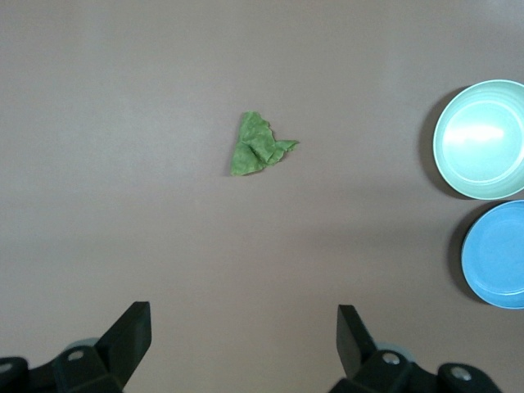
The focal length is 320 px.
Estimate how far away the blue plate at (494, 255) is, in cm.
59.3
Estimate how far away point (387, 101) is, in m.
0.55
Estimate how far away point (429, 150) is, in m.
0.56
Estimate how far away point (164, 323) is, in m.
0.60
